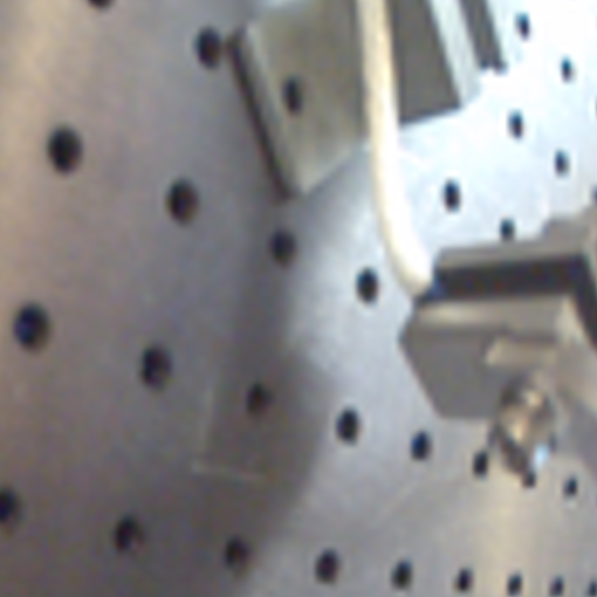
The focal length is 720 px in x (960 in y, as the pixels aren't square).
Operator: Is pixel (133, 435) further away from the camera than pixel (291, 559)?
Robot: no
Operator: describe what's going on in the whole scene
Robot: a grey metal surface with rows of dark round holes fills most of the view. on the right there's a blocky metal part with a dark strip and a pale cable running up from it, and another angled metal piece sits near the top. the picture is fairly blurry, with bright light towards the upper right.
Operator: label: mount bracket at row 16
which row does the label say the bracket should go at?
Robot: row 16
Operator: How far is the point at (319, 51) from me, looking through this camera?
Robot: 15.4 cm
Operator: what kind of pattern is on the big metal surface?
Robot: it has a regular grid of dark round holes.
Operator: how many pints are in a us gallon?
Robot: 8 pints
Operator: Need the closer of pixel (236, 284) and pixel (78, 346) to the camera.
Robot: pixel (78, 346)
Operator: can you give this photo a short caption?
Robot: a pale cable and metal hardware against a perforated metal surface.
